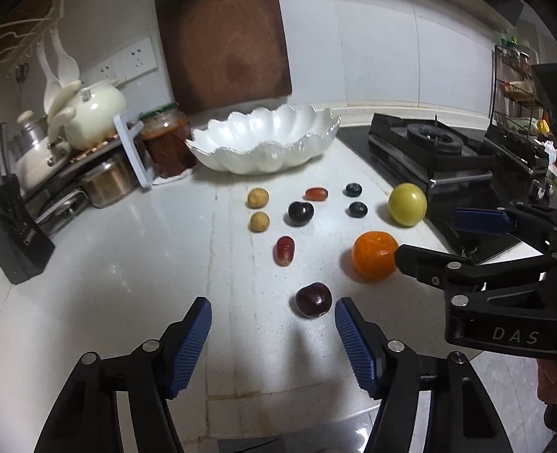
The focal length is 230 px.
Measured in 3D, the distance from the dark cherry seen at (313, 299) to pixel (206, 276) is 115 mm.
Pixel (207, 232) is at a depth of 280 mm.
The distance from the counter seen at (125, 271) to pixel (207, 232) is 122 mm.
Going straight from pixel (360, 99) to pixel (358, 337) covers 624 mm.
The camera sees pixel (358, 337) at a depth of 80 mm.
